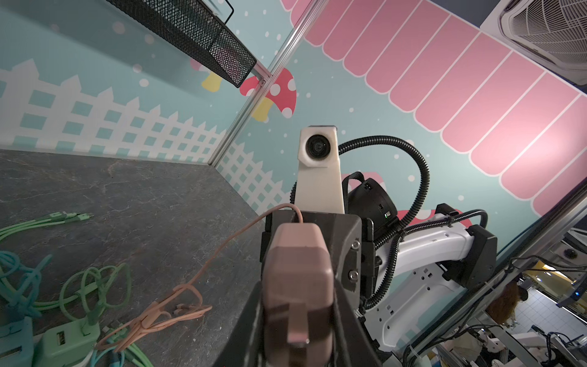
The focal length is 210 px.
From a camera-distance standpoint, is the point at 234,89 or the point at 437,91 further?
the point at 234,89

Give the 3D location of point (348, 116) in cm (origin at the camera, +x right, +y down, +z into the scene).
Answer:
(19.3, -21.1, 76.8)

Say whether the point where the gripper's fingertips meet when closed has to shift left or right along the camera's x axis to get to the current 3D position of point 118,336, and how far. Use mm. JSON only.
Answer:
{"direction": "left", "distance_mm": 247}

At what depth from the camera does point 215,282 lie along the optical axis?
457 mm

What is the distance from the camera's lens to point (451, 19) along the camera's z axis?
66.4 centimetres

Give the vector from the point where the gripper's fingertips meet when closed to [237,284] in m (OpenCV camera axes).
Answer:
(-0.143, 0.191, 0.398)

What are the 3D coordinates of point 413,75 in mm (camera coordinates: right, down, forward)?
(396, -324, 700)

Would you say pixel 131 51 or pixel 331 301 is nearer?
pixel 331 301

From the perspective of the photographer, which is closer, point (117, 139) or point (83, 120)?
point (83, 120)

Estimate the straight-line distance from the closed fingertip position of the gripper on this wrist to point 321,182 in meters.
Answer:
0.099

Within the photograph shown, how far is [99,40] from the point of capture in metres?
0.418

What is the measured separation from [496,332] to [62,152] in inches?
48.69

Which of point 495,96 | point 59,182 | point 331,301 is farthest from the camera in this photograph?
point 495,96

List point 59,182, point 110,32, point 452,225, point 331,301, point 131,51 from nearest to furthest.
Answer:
point 331,301 → point 452,225 → point 59,182 → point 110,32 → point 131,51

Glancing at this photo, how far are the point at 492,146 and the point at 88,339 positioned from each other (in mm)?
952

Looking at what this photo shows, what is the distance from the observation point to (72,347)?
0.669 ft

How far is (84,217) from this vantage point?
37.0cm

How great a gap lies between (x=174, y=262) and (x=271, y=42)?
0.737 m

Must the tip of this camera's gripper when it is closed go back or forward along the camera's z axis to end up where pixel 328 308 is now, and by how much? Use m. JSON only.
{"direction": "back", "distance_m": 0.019}

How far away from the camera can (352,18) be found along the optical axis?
0.763m

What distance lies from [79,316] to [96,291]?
3.5 cm

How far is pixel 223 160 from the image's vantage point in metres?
0.944

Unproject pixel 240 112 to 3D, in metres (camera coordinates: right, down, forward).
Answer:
(-0.244, -0.262, 0.886)

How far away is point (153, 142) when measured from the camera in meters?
0.652

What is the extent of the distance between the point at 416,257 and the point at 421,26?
73.3 centimetres

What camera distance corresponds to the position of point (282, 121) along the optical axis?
85.4 centimetres

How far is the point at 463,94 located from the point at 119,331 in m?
0.971
